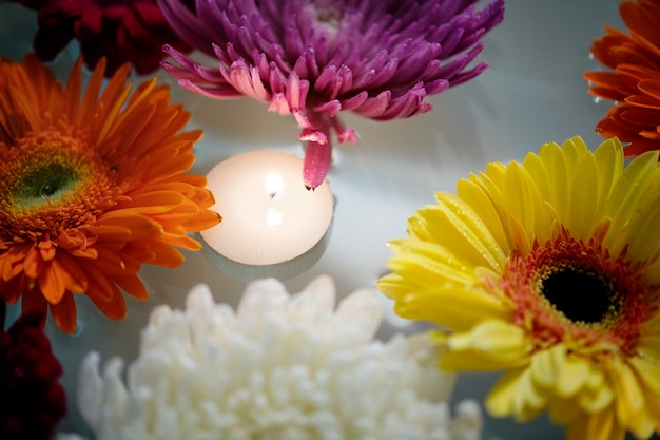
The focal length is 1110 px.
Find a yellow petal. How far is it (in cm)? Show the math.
Position in the image: (451, 306)
Endpoints: (395, 304), (509, 310)
Size in pixels = √((509 − 395)² + (310 − 304)²) = 114 px
True size ≈ 3.0 cm
Distance from the camera = focal length × true size ÷ size in pixels = 1110 × 3.0 ÷ 114 = 29.2 cm
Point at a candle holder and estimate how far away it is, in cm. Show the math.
Position in the image: (266, 216)
Endpoints: (251, 152), (280, 279)
Size in pixels = √((280 − 251)² + (279 − 152)²) = 130 px
True size ≈ 4.0 cm
Distance from the camera = focal length × true size ÷ size in pixels = 1110 × 4.0 ÷ 130 = 34.2 cm
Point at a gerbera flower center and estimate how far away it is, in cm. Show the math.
Position in the image: (576, 293)
Endpoints: (502, 276), (652, 310)
Size in pixels = √((652 − 502)² + (310 − 276)²) = 154 px
True size ≈ 4.3 cm
Distance from the camera = focal length × true size ÷ size in pixels = 1110 × 4.3 ÷ 154 = 31.0 cm
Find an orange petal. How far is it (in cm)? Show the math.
Position in the image: (64, 313)
Endpoints: (64, 293), (68, 333)
Size in pixels = √((68 − 64)² + (333 − 293)²) = 40 px
True size ≈ 1.1 cm
Distance from the camera = focal length × true size ÷ size in pixels = 1110 × 1.1 ÷ 40 = 30.5 cm
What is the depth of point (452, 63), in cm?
33.5
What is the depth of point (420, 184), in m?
0.36
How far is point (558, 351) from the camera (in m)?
0.28
